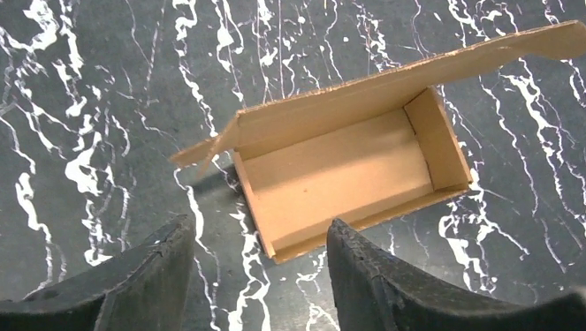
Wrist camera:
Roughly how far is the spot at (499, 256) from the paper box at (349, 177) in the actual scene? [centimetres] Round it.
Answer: 16 cm.
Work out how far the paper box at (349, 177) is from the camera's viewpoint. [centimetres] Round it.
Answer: 37 cm.
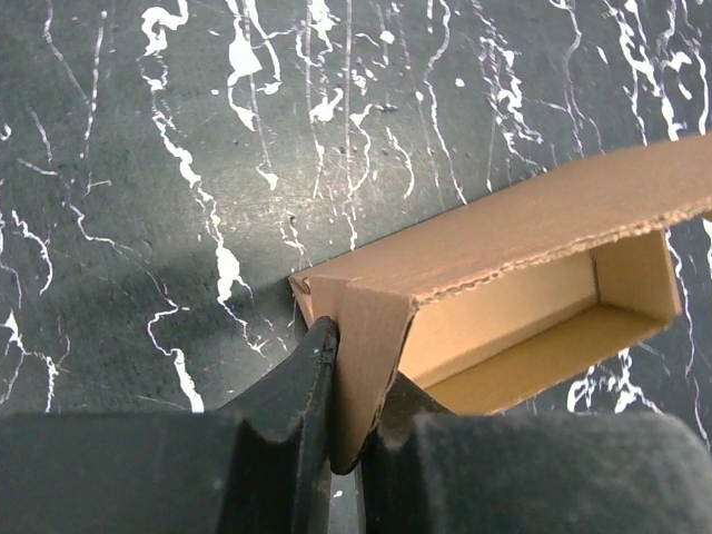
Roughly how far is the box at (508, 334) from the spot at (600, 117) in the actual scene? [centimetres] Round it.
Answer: 15 cm.
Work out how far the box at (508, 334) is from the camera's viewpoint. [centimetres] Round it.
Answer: 27 cm.
